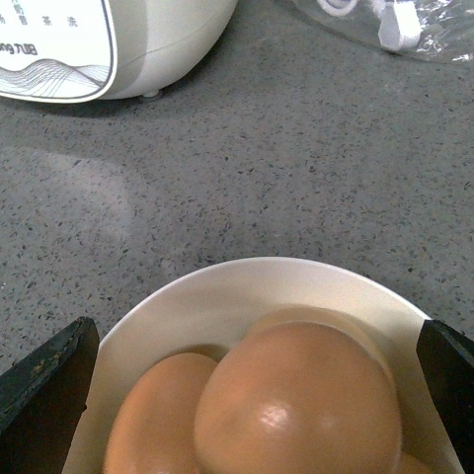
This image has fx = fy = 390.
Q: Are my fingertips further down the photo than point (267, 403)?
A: No
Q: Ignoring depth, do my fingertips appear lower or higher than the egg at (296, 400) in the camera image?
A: Higher
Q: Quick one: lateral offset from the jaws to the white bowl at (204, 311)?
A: 1.3 centimeters to the left
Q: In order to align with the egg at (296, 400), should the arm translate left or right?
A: Right
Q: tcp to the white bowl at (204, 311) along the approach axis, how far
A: 2.8 centimeters
